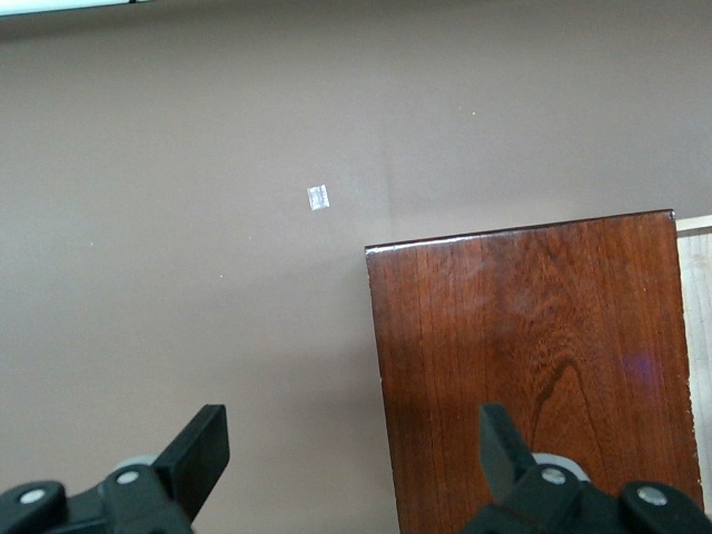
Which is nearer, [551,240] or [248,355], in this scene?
[551,240]

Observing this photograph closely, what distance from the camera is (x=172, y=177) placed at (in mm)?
575

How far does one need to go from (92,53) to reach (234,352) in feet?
1.45

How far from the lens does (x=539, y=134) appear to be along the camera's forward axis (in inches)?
21.89

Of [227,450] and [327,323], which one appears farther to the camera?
[327,323]

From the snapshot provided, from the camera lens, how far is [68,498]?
0.354ft

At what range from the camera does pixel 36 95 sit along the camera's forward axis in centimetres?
57.7

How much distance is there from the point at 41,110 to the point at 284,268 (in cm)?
39.3

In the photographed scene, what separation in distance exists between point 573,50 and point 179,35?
516 millimetres

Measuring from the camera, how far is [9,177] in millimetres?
583

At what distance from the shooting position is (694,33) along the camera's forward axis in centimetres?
54.5

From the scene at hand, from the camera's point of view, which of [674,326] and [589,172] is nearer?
[674,326]

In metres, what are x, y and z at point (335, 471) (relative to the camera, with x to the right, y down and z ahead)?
(-0.032, 0.269, 0.580)

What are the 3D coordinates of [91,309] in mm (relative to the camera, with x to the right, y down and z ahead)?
(-366, 52, 585)

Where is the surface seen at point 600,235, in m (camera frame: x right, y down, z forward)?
(0.200, -0.030, 0.355)

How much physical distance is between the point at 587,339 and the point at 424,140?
32.3 centimetres

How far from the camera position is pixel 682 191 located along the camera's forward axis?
0.55m

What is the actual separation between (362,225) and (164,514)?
49.5cm

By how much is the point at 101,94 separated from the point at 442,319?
0.54m

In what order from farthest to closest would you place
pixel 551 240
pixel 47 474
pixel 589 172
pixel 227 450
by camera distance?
pixel 47 474 → pixel 589 172 → pixel 551 240 → pixel 227 450

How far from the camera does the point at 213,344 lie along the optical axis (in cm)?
58.1

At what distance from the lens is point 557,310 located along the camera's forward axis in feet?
1.18

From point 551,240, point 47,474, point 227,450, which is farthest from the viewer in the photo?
point 47,474
